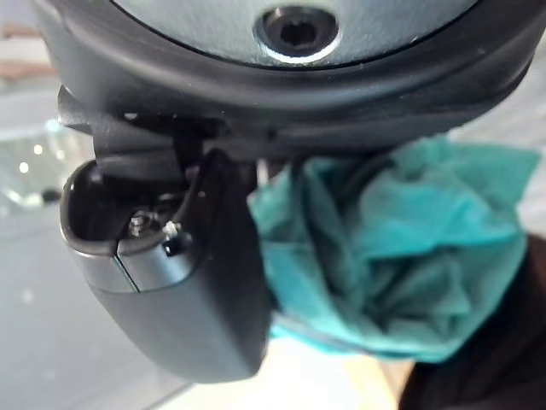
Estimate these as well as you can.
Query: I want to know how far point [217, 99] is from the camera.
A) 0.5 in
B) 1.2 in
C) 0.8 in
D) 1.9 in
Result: D
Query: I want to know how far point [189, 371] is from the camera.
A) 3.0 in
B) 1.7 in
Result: A
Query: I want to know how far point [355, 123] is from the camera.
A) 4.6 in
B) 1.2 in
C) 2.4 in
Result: C
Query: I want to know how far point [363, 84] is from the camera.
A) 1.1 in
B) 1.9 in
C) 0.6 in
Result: B
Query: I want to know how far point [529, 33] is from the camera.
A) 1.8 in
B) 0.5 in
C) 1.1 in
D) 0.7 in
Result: A
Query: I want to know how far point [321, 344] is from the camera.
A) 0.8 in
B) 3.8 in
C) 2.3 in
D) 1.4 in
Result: B
